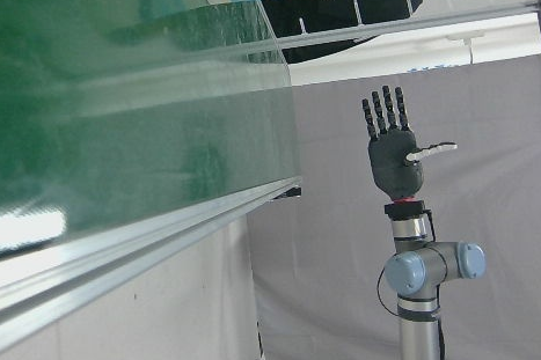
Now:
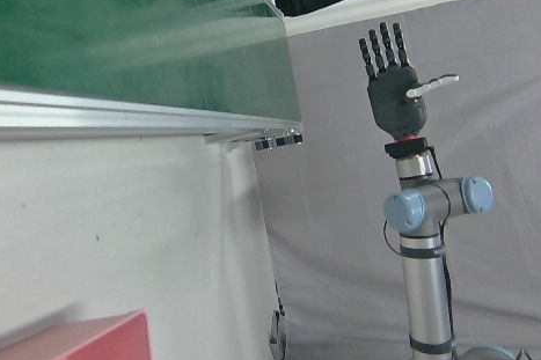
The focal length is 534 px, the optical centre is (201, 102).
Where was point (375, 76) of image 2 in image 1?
[377, 137]
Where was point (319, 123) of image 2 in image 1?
[311, 174]
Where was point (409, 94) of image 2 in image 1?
[409, 157]
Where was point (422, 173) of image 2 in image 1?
[416, 234]
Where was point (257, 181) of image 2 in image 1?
[247, 227]
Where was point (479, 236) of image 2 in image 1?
[459, 295]
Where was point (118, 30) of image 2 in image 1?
[232, 124]
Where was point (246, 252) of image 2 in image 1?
[238, 301]
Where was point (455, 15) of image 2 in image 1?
[446, 81]
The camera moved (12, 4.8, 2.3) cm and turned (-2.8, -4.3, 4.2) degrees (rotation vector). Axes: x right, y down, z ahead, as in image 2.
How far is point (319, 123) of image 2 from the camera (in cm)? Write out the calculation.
Same point in image 1: (311, 174)
Lens distortion: small
Without the rotation = (311, 174) rotated by (2.8, 4.3, -4.2) degrees = (357, 139)
Disparity in x = 357 - 319 = 38 px
Pixels from centre = 357 - 201 = 156 px
Depth = (focal length · move right - pixels from centre · move ahead) / disparity = (534 · 12 - 156 · 2.3) / 38 = (6408 - 358.8) / 38 = 6049.2 / 38 = 159.2 cm
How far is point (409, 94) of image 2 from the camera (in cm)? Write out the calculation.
Same point in image 1: (409, 157)
Lens distortion: small
Without the rotation = (409, 157) rotated by (2.8, 4.3, -4.2) degrees = (459, 115)
Disparity in x = 459 - 409 = 50 px
Pixels from centre = 459 - 201 = 258 px
Depth = (focal length · move right - pixels from centre · move ahead) / disparity = (534 · 12 - 258 · 2.3) / 50 = (6408 - 593.4) / 50 = 5814.6 / 50 = 116.3 cm
